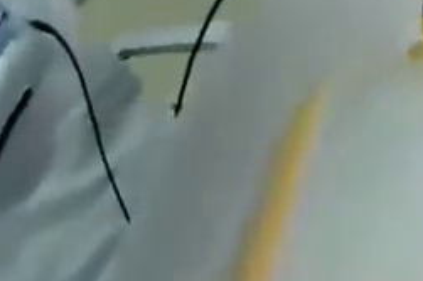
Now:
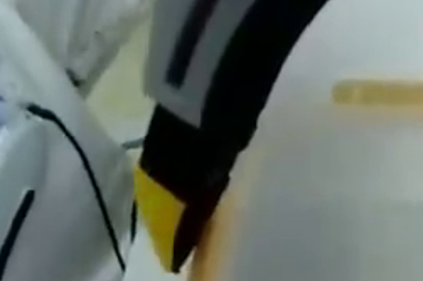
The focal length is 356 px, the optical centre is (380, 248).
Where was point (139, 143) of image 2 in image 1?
[140, 51]
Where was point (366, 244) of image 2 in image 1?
[378, 172]
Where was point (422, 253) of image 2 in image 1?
[422, 187]
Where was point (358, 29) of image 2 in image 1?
out of view
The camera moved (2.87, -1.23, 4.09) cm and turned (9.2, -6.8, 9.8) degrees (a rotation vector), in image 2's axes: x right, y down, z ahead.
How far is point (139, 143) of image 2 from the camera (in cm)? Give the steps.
Same point in image 1: (140, 51)
Lens distortion: too large to triangulate
Depth ≈ 49.0 cm
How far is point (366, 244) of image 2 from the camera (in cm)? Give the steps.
Same point in image 1: (378, 172)
Lens distortion: small
Without the rotation = (378, 172) rotated by (-9.2, 6.8, -9.8) degrees = (412, 228)
Disparity in x = 412 - 366 = 46 px
Pixels from centre = 412 - 380 = 32 px
Depth = (focal length × move right - pixels from centre × move ahead) / disparity = (356 × 2.87 - 32 × 4.09) / 46 = (1021.72 - 130.88) / 46 = 890.84 / 46 = 19.4 cm
